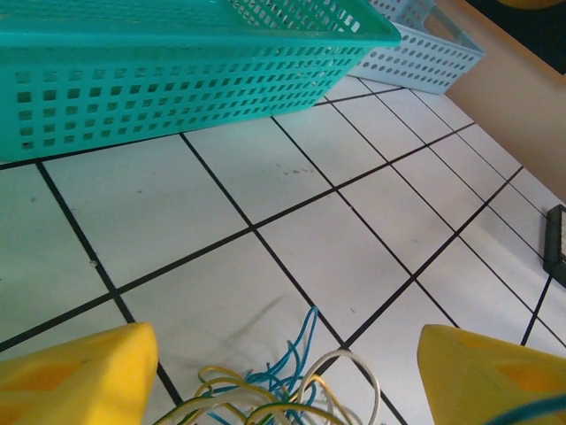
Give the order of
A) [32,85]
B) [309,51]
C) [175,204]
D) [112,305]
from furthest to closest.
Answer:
[309,51]
[175,204]
[112,305]
[32,85]

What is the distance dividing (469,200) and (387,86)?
0.207 metres

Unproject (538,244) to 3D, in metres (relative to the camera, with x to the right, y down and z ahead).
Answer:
(0.306, 0.036, 0.412)

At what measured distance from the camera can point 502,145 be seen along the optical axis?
1.988 feet

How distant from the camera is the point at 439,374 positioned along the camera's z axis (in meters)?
0.083

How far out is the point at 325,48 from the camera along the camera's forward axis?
0.855 ft

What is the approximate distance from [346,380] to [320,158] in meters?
0.196

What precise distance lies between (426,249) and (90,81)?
11.32 inches

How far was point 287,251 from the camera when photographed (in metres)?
0.250

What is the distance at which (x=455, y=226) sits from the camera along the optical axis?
36.1 cm

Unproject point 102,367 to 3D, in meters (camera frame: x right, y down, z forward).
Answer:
(-0.035, 0.030, 0.068)

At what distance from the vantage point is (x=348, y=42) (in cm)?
25.0

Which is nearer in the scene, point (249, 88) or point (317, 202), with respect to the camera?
point (249, 88)

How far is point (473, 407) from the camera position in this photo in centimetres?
6.9

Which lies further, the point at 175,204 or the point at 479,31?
the point at 479,31

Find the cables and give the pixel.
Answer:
(283, 394)

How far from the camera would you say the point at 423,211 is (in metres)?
0.352

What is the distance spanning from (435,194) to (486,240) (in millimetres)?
71
